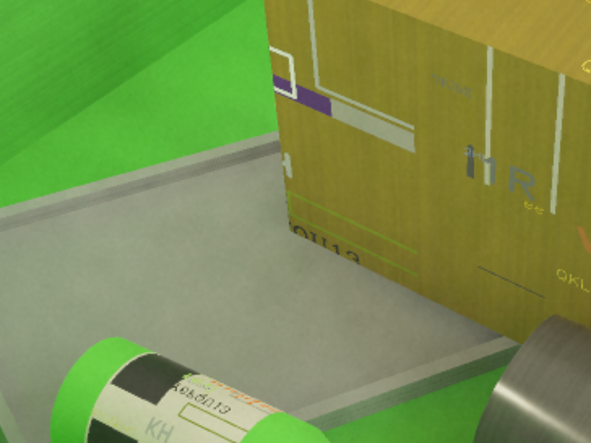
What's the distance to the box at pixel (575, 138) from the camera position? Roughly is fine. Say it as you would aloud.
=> forty-nine centimetres
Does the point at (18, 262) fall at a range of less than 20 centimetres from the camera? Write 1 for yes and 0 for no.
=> 0
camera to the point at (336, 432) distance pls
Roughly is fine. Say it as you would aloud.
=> fifty-six centimetres
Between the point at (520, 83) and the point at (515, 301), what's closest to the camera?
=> the point at (520, 83)
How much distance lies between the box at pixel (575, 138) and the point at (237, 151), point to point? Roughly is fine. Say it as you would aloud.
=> twenty centimetres
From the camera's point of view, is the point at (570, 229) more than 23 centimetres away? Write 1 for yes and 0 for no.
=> 1
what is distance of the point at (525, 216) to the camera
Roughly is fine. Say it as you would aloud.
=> fifty-three centimetres
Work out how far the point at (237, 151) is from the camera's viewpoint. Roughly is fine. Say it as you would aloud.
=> sixty-five centimetres
